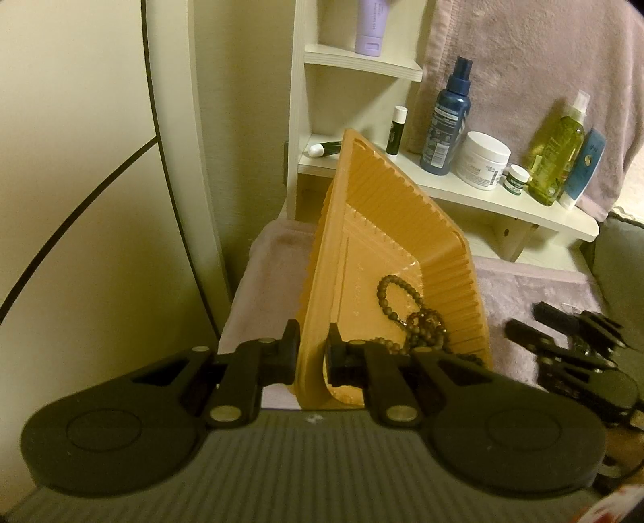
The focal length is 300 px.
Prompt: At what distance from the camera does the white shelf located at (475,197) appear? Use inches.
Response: 13 in.

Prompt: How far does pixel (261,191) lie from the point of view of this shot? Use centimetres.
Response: 49 cm.

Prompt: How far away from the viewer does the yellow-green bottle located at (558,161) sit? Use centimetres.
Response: 29 cm.

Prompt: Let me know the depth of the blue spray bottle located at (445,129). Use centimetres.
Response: 30 cm.

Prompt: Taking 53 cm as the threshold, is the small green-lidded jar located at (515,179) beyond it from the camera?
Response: No.

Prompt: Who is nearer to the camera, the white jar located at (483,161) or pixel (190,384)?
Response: Pixel (190,384).

